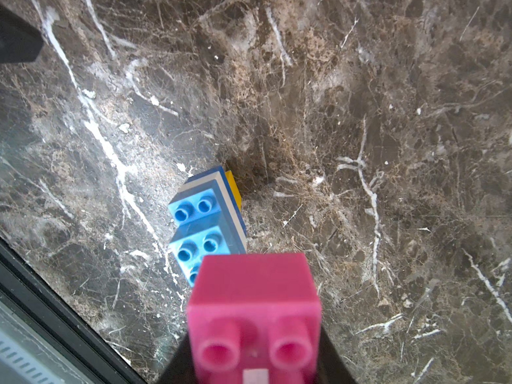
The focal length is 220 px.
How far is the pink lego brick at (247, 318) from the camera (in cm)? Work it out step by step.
True size ≈ 3.5 cm
Opposite edges: (187, 318), (321, 318)
Apparent size = 321 − 187 = 134 px
Distance = focal length × true size / apparent size = 220 × 3.5 / 134 = 5.7 cm
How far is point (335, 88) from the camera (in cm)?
21.6
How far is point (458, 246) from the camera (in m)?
0.28
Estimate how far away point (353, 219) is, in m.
0.26
